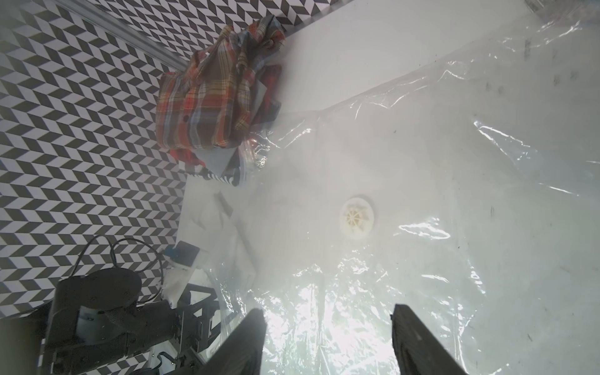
- Give me the depth of the round white valve near (357, 216).
A. 0.626 m
B. 1.347 m
C. 0.291 m
- C
- In the end effector's frame, where vertically is the red plaid garment near (205, 100) compared with the gripper's line of pointing?
A. down by 0.054 m
B. up by 0.054 m
- B
- Is the round white valve near (357, 216) to the gripper's left or to its right?
A. left
B. right
- B
- Does the end effector need a leftward or rightward shift to align with the red plaid garment near (205, 100)?
A. left
B. right
- A
- If I'm looking through this camera, how far away is the red plaid garment near (205, 100)?
A. 1.473 m
B. 0.751 m
C. 0.383 m
D. 2.889 m
- C
